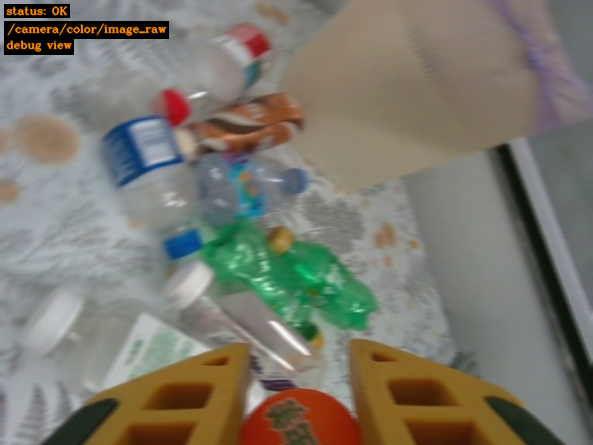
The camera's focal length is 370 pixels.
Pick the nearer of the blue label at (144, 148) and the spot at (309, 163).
The blue label at (144, 148).

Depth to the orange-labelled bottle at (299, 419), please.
0.073m.

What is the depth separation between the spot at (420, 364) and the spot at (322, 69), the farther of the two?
0.372m.

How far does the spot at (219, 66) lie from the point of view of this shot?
0.372m.

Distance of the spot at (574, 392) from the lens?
0.681m.

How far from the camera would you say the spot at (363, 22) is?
0.404m.

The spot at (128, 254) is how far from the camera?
0.298m.

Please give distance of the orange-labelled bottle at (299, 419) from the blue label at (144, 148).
0.252m.

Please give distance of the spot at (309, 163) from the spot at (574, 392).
0.669m.

